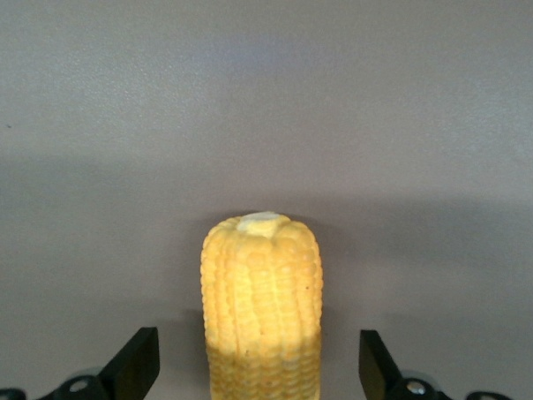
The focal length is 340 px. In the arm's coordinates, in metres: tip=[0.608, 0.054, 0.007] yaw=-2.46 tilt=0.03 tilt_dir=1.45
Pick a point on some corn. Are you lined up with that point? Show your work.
Corn: at (262, 317)
Going straight down, the gripper lands at: (262, 337)
Error right in the image ≈ 0.004 m
Error up in the image ≈ 0.027 m
Image right, in the arm's axes = (cos(yaw), sin(yaw)) = (cos(-2.46), sin(-2.46)) = (-0.777, -0.630)
Image up, in the arm's axes = (-sin(yaw), cos(yaw)) = (0.630, -0.777)
Move = error right × image right + error up × image up = 0.004 × (-0.777, -0.630) + 0.027 × (0.630, -0.777) = (0.014, -0.023) m
New position = tip + move = (0.608, 0.054) + (0.014, -0.023) = (0.622, 0.031) m
Distance to move = √(0.014² + (-0.023)²) = 0.027 m
Lined up (within 0.02 m)? 0.027 ≥ 0.02, so no
